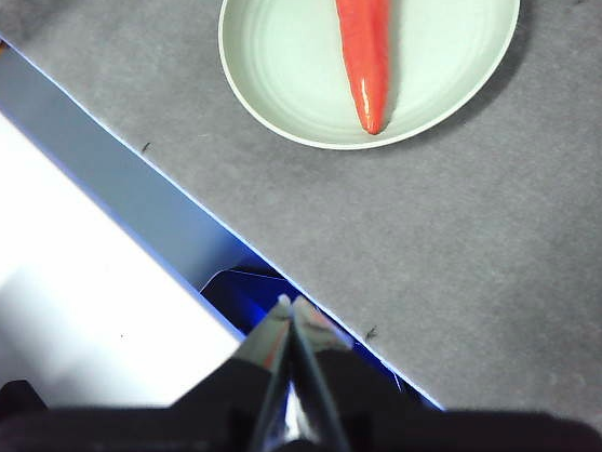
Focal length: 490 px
depth to the plate at column 446, row 58 ... 32 cm.
depth to the carrot at column 362, row 36 ... 31 cm.
depth to pixel column 321, row 68 ... 35 cm.
depth to pixel column 241, row 400 ... 8 cm.
depth to pixel column 51, row 71 ... 41 cm.
depth to pixel column 306, row 115 ... 34 cm.
pixel column 227, row 140 depth value ... 36 cm.
